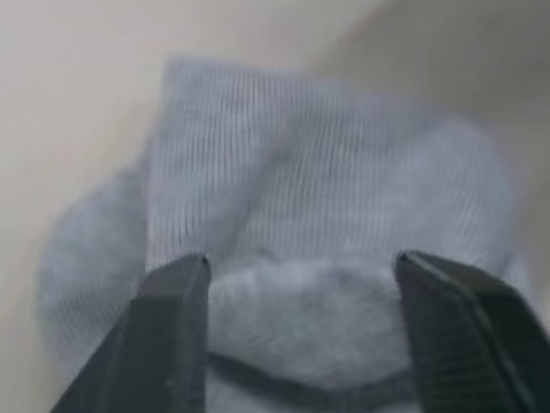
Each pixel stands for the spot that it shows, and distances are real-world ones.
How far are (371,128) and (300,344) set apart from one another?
2.33 inches

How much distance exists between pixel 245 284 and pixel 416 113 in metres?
0.07

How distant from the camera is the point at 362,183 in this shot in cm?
13.7

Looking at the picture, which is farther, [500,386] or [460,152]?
[460,152]

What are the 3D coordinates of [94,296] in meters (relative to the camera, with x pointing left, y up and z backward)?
(0.039, -0.019, -0.132)

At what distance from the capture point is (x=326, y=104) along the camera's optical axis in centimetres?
14.1

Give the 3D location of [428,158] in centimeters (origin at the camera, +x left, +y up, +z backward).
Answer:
(-3.4, 1.0, -14.2)

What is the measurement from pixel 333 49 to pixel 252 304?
0.11m

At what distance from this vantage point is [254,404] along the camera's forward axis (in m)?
0.10

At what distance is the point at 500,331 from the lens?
71 millimetres

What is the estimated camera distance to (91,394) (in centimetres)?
6.5

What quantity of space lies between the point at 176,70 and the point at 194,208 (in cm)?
4.3

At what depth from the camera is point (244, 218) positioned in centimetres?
12.6

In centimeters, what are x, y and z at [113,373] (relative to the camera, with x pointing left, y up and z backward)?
(1.7, -1.7, -6.4)

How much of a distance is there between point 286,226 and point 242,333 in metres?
0.03

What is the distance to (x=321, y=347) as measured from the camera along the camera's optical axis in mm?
104

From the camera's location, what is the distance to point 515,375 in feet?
0.21

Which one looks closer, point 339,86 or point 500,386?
point 500,386

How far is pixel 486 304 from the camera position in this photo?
0.244 ft

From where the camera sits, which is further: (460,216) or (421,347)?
(460,216)

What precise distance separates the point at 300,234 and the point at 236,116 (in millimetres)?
29
